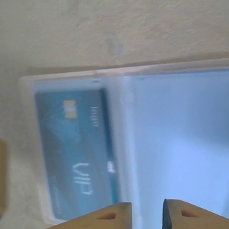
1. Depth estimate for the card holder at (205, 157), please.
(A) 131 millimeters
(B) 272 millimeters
(A) 131 millimeters
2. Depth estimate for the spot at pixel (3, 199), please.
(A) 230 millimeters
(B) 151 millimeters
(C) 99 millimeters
(B) 151 millimeters
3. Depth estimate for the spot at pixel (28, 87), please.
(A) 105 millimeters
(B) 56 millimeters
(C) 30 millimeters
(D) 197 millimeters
(D) 197 millimeters
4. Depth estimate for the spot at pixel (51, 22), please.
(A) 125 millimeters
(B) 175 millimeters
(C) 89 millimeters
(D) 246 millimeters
(B) 175 millimeters
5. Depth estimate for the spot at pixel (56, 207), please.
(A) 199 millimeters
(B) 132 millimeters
(A) 199 millimeters
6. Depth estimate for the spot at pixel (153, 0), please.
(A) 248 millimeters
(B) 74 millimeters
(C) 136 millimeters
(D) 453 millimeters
(C) 136 millimeters
